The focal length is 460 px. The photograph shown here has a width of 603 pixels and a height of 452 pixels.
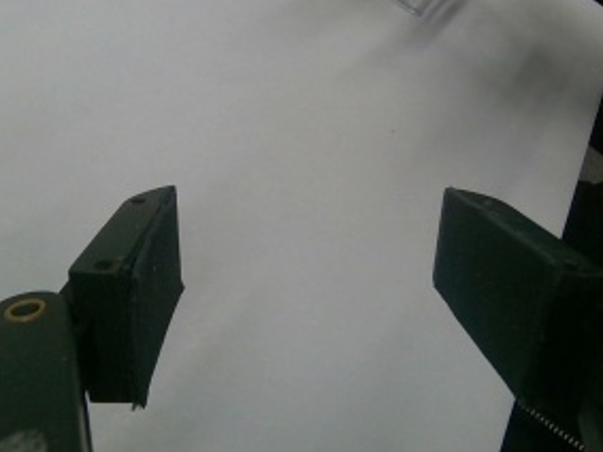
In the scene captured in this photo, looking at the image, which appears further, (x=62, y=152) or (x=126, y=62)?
(x=126, y=62)

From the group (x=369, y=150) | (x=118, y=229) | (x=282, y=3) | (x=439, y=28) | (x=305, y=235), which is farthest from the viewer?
(x=439, y=28)

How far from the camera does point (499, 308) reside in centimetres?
8.6

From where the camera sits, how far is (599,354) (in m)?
0.072

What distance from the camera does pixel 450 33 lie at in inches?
13.95

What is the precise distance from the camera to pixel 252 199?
21.2cm

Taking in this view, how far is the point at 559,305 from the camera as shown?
7.4cm

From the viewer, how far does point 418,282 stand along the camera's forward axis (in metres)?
0.224

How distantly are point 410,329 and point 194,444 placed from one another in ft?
0.341

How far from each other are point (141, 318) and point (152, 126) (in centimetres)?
15.5

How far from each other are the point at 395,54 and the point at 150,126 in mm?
182

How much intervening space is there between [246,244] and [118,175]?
0.062m

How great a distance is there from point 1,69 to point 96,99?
4.3cm

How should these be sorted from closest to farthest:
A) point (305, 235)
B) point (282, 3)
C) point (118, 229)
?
point (118, 229) < point (305, 235) < point (282, 3)

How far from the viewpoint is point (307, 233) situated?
214mm

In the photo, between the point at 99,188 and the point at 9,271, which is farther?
the point at 99,188

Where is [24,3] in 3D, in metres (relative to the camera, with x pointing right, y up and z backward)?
(-0.139, 0.112, -0.217)

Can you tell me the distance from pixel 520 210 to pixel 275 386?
7.38 inches

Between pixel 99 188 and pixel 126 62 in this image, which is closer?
pixel 99 188

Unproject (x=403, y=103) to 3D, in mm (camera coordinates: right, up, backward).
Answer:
(62, 76, -290)

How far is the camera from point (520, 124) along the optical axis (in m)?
0.326

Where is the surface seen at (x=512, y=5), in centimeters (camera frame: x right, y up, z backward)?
(18.4, 19.4, -41.7)

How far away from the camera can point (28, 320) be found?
2.47 inches
